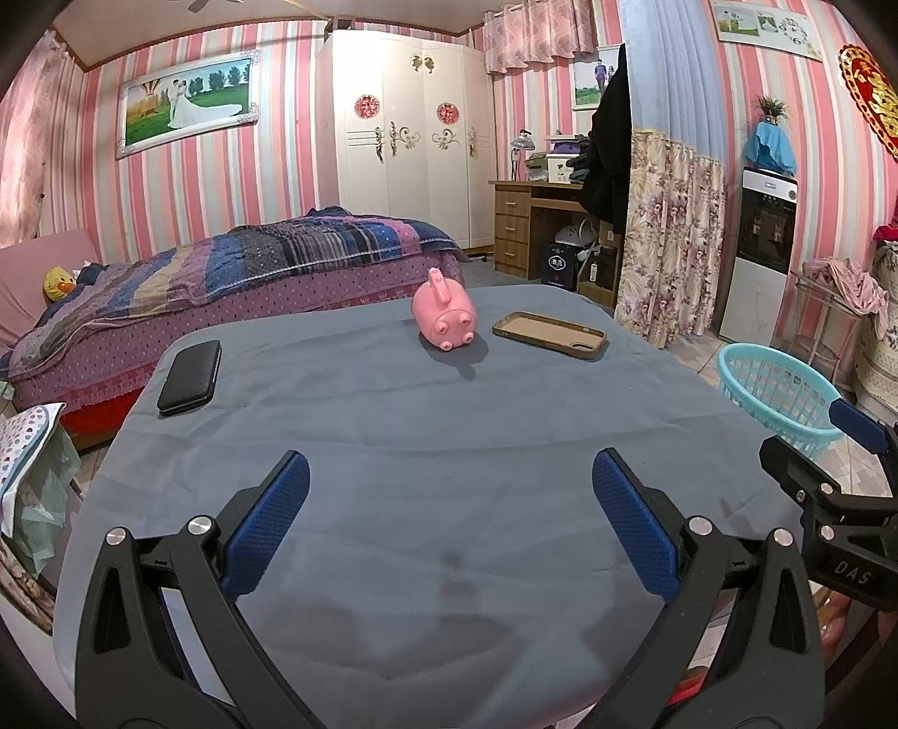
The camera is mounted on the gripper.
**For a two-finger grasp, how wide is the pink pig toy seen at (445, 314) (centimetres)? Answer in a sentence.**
The pink pig toy seen at (445, 314) is approximately 7.6 centimetres in width.

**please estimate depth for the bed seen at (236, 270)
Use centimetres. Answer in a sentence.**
Relative to the camera, the bed seen at (236, 270) sits at a depth of 102.6 centimetres.

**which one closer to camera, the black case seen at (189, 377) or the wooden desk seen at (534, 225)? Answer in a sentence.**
Looking at the black case seen at (189, 377) and the wooden desk seen at (534, 225), the camera sits closer to the black case.

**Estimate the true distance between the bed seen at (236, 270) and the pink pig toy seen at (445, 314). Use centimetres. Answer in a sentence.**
Taking depth into account, the bed seen at (236, 270) and the pink pig toy seen at (445, 314) are 99.5 centimetres apart.

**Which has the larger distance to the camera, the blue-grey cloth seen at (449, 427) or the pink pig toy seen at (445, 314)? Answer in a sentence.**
Seen from the camera, of the blue-grey cloth seen at (449, 427) and the pink pig toy seen at (445, 314) the further one is the pink pig toy.

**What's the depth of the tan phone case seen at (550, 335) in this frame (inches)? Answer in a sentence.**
The tan phone case seen at (550, 335) lies at roughly 18.1 inches from the camera.

